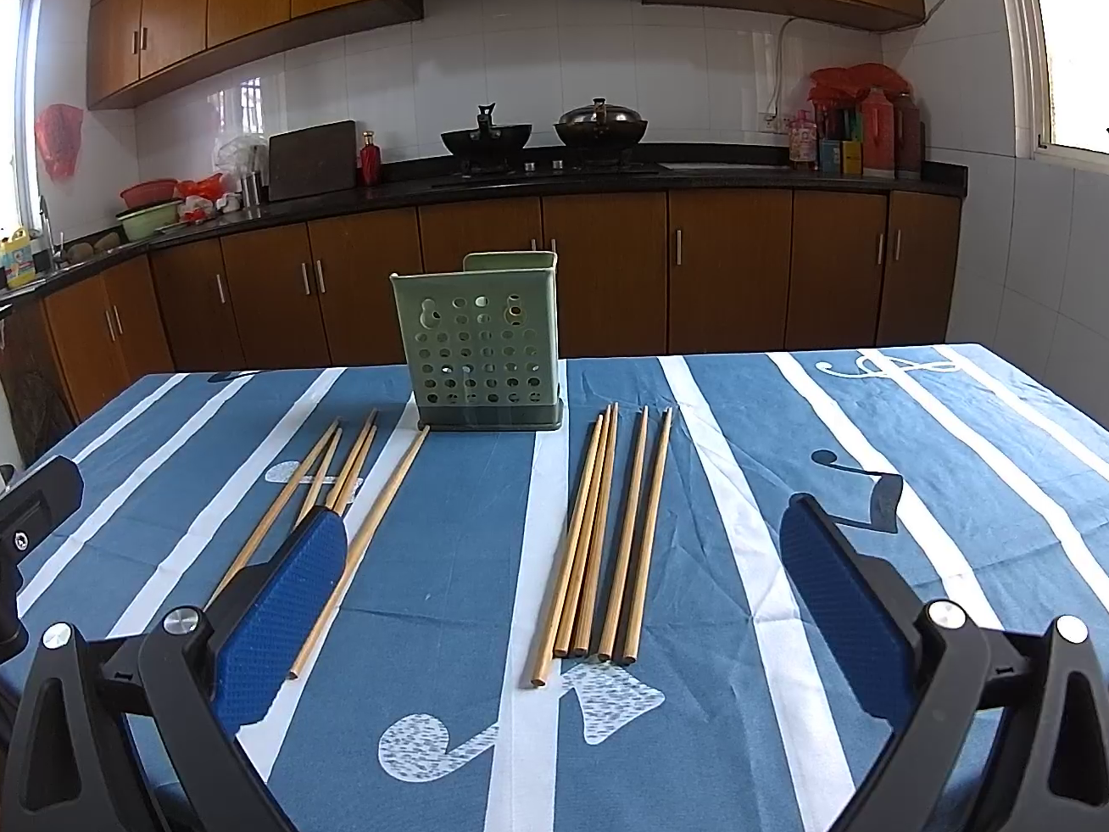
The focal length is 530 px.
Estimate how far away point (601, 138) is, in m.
1.572
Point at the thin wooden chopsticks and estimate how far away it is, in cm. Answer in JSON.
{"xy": [599, 535], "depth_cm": 31.2}
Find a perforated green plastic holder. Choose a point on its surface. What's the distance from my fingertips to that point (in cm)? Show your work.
Where the fingertips would meet: at (569, 501), depth: about 12.9 cm
Perforated green plastic holder: at (481, 348), depth: about 41.4 cm
Ahead = object depth - fingertip depth = 41.4 - 12.9 = 28.5 cm
Right of the fingertips: about -6.8 cm
Down from the fingertips: about -4.3 cm
Distance = sqrt(ahead^2 + right^2 + down^2) = sqrt(28.5^2 + (-6.8)^2 + (-4.3)^2) = 29.6 cm
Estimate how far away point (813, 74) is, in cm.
174.9
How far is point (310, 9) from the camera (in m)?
1.356
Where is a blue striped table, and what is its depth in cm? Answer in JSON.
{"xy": [947, 484], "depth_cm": 31.5}
